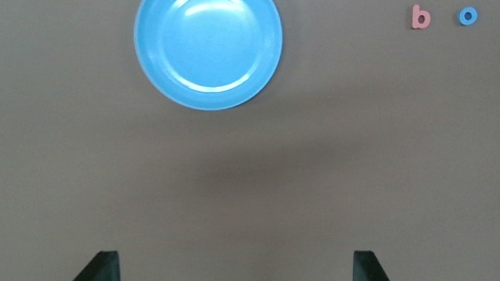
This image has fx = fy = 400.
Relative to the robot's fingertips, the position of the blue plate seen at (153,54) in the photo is higher.
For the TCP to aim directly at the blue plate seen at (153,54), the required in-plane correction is 14.0 cm left and 10.4 cm up.
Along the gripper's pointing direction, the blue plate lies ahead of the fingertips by 39.0 cm.
